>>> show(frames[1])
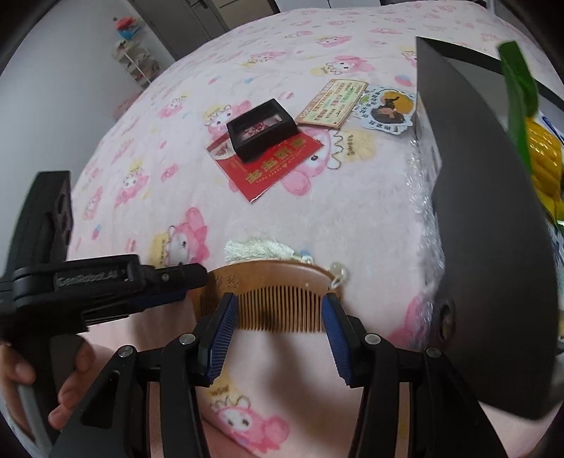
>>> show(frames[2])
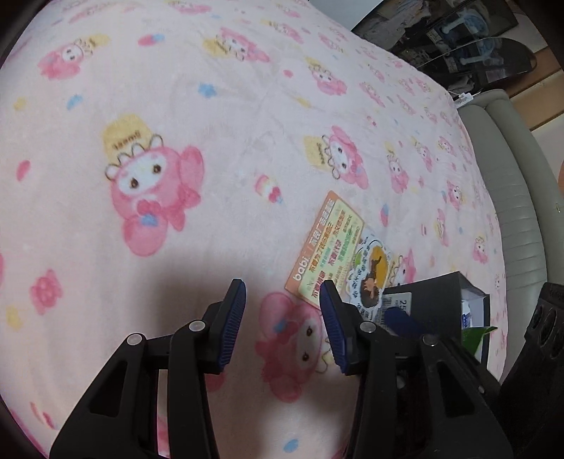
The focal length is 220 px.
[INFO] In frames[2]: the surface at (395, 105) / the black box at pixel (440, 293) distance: 20.2 inches
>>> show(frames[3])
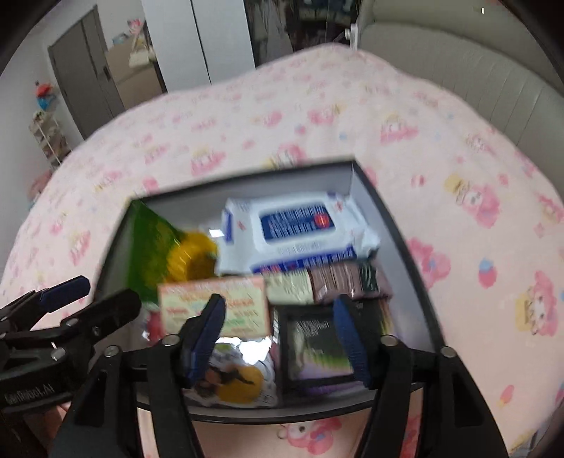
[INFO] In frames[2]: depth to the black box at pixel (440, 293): 6.2 inches
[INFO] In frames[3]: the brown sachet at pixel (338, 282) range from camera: 7.5 inches
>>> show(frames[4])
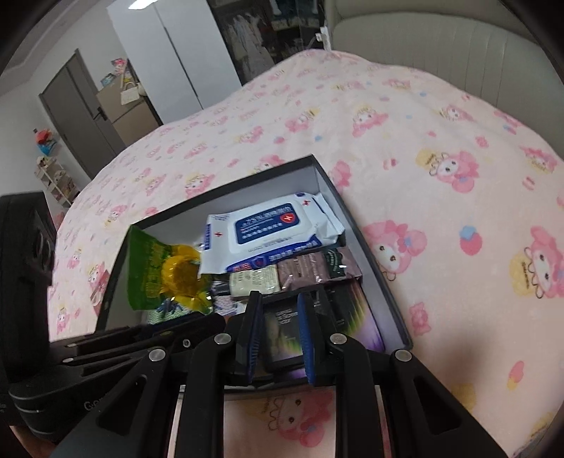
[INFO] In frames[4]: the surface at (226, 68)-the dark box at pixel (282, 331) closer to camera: The dark box at pixel (282, 331)
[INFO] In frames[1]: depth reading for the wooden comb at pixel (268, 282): 5.7 inches
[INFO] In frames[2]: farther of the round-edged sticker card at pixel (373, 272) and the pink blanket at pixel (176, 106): The round-edged sticker card
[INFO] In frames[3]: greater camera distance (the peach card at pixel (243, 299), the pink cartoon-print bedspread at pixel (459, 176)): The pink cartoon-print bedspread
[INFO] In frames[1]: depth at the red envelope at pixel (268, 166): 7.9 inches
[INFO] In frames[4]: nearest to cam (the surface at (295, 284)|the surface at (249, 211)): The surface at (295, 284)
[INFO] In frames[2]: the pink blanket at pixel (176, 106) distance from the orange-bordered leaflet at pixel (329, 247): 7.3 inches
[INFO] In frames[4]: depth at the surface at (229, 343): 3.0 inches
